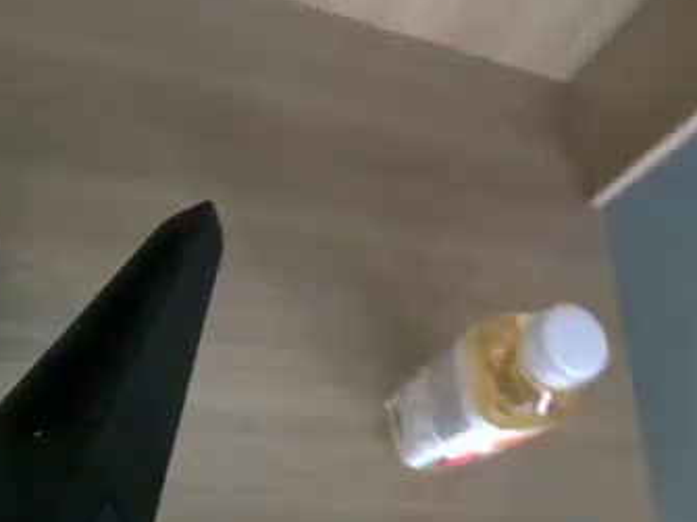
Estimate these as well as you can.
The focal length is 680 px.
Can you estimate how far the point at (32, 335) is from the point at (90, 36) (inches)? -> Straight line: 8.3 in.
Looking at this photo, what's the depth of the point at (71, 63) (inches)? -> 18.4 in.
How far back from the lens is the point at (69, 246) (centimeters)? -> It's about 42.3 cm away.
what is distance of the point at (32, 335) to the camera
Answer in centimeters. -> Estimated at 40.1 cm.
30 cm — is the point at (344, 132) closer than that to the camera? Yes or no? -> no
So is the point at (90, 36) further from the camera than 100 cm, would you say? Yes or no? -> no
